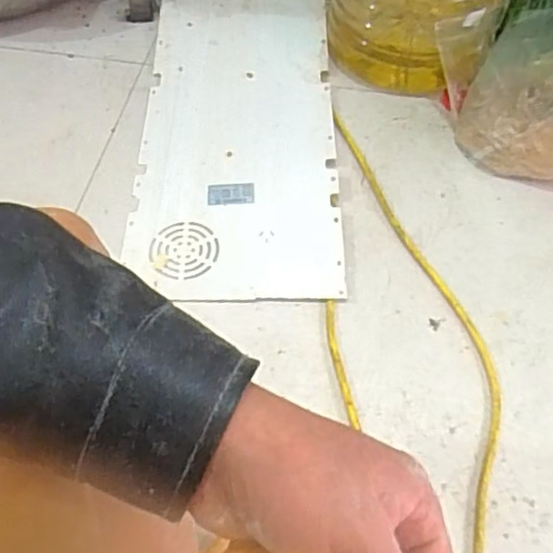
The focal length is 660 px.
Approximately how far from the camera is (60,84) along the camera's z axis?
1.185m

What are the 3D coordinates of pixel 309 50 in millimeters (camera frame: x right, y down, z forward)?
(59, -418, 1181)

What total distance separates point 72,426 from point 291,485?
9.0cm

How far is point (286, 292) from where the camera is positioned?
3.026 feet

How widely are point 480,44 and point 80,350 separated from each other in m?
0.989

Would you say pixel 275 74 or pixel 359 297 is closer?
pixel 359 297

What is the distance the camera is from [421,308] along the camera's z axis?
0.904 m

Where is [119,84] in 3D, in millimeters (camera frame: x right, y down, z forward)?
(-296, -362, 1185)

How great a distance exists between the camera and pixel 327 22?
1172mm

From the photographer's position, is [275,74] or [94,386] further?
[275,74]

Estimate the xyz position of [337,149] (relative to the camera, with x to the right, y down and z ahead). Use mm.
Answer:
(95, -209, 1052)

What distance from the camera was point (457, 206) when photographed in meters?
1.002

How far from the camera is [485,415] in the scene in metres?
0.822

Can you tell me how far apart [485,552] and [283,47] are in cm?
86.3

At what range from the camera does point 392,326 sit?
894 millimetres

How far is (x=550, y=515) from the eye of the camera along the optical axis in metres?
0.762

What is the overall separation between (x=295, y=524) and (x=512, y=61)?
929mm

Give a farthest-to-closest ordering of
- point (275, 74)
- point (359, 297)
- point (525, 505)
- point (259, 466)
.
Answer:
point (275, 74) → point (359, 297) → point (525, 505) → point (259, 466)

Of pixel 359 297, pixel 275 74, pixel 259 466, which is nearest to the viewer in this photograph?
pixel 259 466

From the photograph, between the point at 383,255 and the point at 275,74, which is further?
the point at 275,74

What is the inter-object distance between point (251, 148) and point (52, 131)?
13.98 inches

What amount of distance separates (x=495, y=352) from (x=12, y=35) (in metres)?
1.075

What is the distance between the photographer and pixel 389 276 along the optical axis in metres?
0.932
